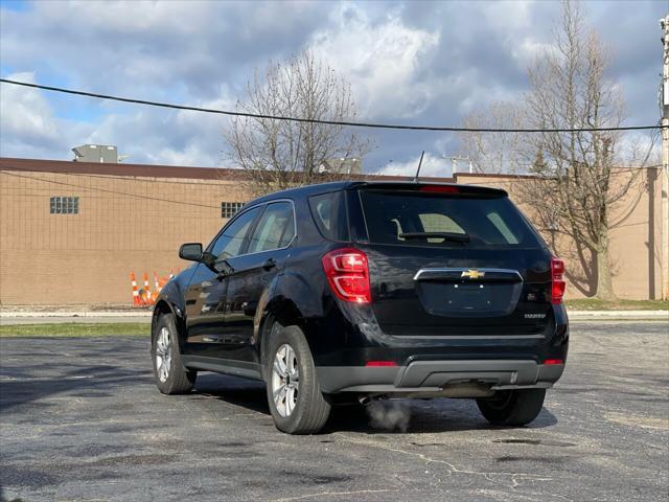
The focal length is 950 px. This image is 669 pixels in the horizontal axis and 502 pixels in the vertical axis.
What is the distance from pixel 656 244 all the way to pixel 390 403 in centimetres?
3627

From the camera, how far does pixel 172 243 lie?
40.6m

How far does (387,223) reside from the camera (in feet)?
22.3

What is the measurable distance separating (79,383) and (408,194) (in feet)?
16.3

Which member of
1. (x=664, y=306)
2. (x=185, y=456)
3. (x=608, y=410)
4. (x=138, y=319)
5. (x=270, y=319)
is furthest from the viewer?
(x=664, y=306)

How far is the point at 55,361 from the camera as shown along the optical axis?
12812 millimetres

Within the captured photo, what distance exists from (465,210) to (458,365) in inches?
49.8

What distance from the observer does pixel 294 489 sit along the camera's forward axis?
5.20 m

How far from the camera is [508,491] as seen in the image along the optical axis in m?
5.25

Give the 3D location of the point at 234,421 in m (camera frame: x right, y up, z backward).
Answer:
(-0.80, -1.37, -7.60)

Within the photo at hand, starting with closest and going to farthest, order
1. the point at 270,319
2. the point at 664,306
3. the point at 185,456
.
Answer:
the point at 185,456 < the point at 270,319 < the point at 664,306

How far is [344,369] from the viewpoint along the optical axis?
21.0 feet

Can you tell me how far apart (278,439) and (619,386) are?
18.1ft

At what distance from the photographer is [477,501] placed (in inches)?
196

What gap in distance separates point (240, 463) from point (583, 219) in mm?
36708

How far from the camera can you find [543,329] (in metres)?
6.82

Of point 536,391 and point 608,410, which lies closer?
point 536,391

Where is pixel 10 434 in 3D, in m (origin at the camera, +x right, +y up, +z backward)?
(-2.38, -1.35, -6.98)

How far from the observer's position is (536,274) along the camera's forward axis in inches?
270

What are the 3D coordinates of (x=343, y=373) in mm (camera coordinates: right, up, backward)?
(60, -830, -6414)

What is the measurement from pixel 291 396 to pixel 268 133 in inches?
1162

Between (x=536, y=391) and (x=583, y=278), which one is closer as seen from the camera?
(x=536, y=391)

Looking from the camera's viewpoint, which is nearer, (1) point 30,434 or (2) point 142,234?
(1) point 30,434
